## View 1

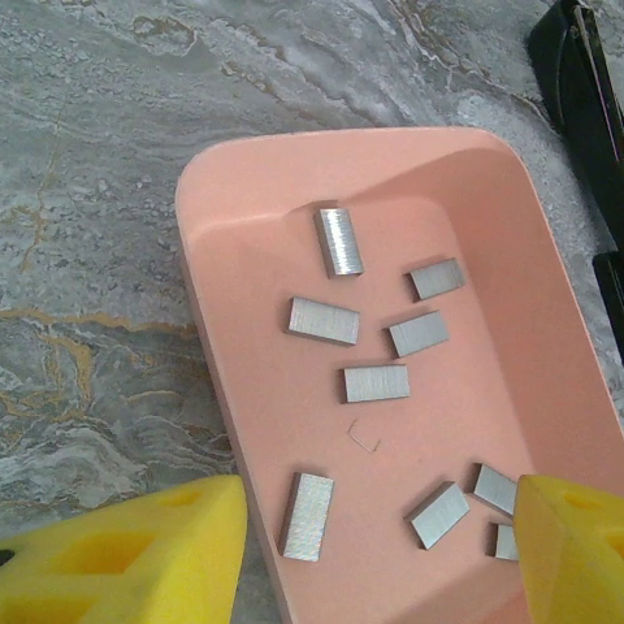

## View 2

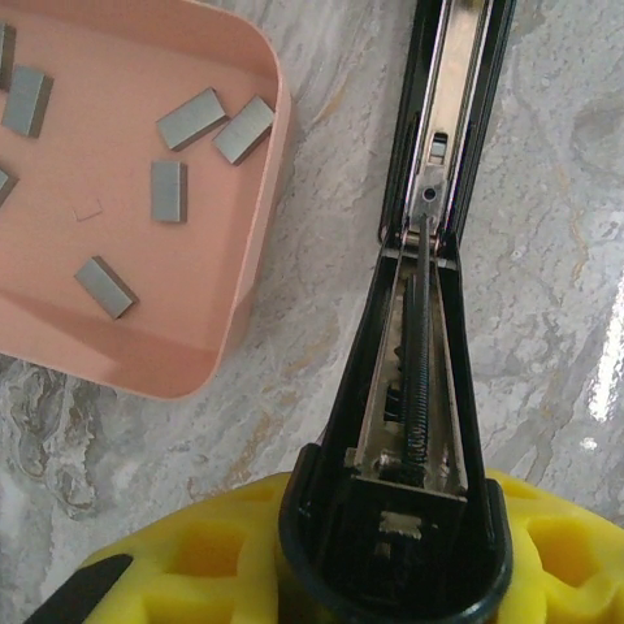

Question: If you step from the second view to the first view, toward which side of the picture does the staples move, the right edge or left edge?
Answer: right edge

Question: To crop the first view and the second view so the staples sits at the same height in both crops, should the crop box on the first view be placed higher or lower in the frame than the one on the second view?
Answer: lower

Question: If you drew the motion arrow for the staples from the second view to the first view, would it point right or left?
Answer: right

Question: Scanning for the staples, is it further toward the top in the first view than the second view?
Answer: no

